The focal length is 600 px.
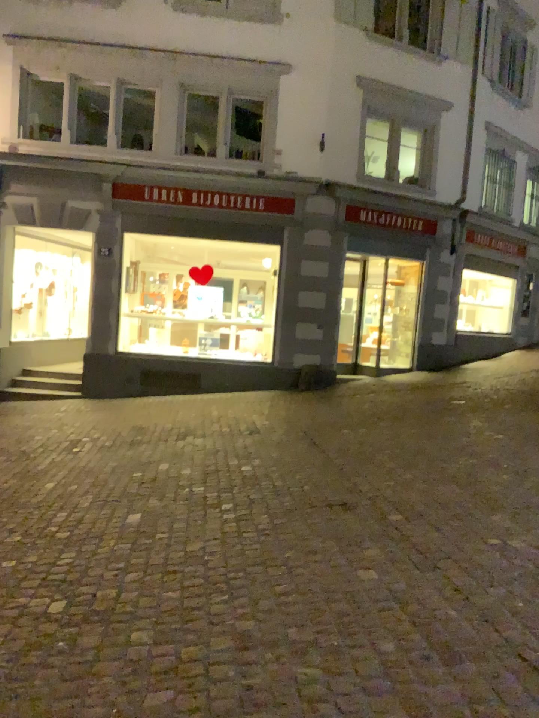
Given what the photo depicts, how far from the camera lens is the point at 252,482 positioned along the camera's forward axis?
15.3ft

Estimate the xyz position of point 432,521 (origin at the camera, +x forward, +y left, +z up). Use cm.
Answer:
(365, -100, -104)

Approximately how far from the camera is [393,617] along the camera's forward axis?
2518 mm

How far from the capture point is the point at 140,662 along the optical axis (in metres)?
2.28

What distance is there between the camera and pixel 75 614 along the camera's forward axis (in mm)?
2680

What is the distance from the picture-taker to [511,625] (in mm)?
2412

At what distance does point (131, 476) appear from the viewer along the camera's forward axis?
4.82 metres

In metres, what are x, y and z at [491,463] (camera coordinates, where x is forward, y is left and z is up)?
(4.96, -1.85, -0.93)

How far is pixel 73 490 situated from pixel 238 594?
2.16 meters

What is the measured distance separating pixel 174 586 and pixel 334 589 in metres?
0.78

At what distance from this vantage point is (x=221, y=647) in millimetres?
2344

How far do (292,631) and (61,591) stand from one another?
1.19 m

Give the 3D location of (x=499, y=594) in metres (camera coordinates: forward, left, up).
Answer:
(2.67, -1.03, -1.09)

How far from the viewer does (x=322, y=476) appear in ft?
15.6

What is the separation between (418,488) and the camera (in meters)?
4.37
